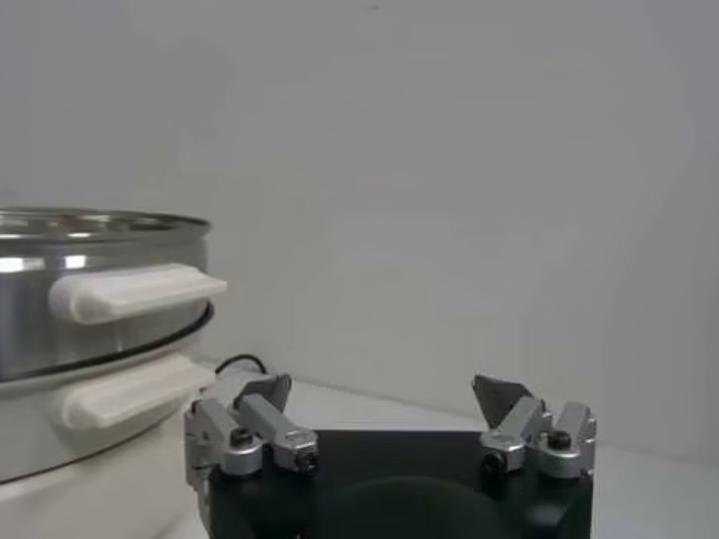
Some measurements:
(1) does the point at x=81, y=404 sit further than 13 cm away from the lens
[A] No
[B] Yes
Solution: [B] Yes
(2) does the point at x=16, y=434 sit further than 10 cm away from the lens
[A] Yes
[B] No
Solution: [A] Yes
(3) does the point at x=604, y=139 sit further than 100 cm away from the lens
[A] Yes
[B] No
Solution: [B] No
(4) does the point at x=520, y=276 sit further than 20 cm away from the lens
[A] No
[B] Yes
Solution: [B] Yes
